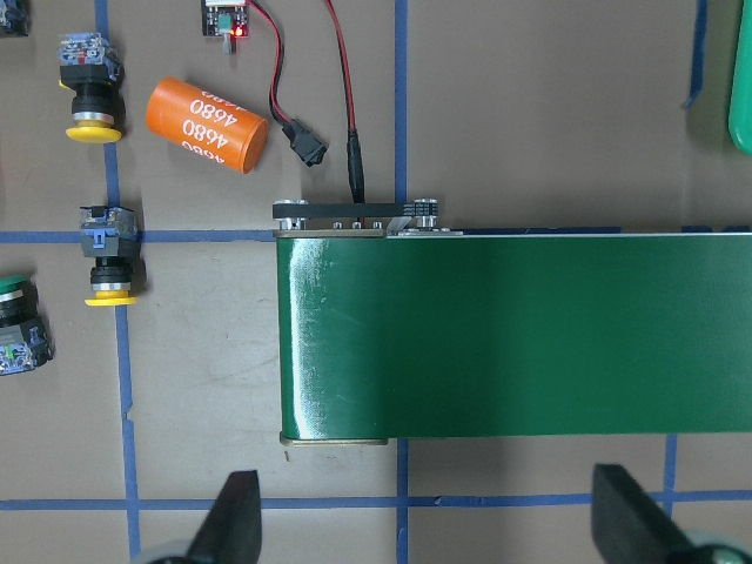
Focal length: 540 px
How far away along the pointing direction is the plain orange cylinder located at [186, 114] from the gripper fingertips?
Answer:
259 mm.
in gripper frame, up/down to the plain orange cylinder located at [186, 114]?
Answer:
Up: 154 mm.
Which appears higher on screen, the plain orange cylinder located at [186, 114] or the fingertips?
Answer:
The plain orange cylinder located at [186, 114].
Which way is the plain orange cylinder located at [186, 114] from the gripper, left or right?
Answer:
Left.
